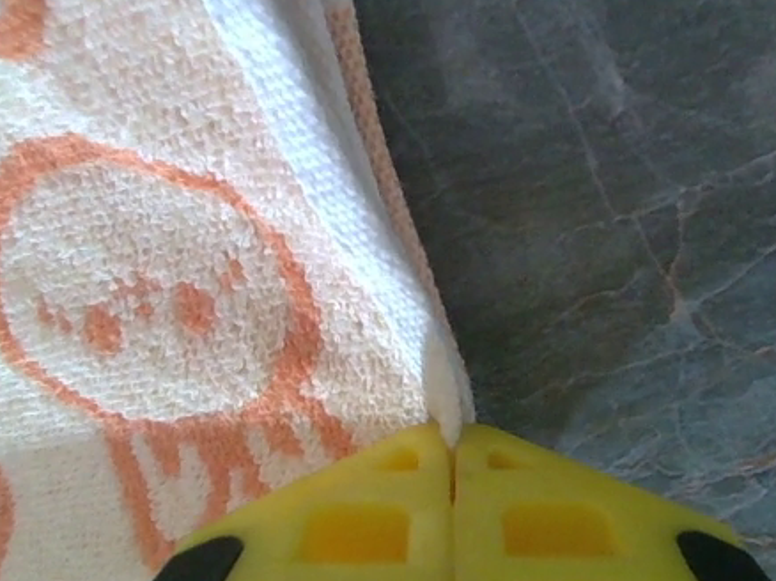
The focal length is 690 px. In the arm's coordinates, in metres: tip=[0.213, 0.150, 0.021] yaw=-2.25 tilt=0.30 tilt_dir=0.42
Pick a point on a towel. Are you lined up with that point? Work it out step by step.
Towel: pixel (158, 293)
Going straight down, the gripper lands at: (473, 421)
Gap right in the picture ≈ -0.044 m
Gap up in the picture ≈ 0.019 m
Picture right, in the arm's axes = (cos(yaw), sin(yaw)) = (cos(-2.25), sin(-2.25)) = (-0.628, -0.778)
Picture up, in the arm's axes = (-sin(yaw), cos(yaw)) = (0.778, -0.628)
Move = gap right · picture right + gap up · picture up = -0.044 · (-0.628, -0.778) + 0.019 · (0.778, -0.628) = (0.042, 0.022) m
Goal = tip + move = (0.213, 0.150) + (0.042, 0.022) = (0.255, 0.172) m
Distance to move = √(0.042² + 0.022²) = 0.047 m
Lined up (within 0.02 m)? 0.047 ≥ 0.02, so no
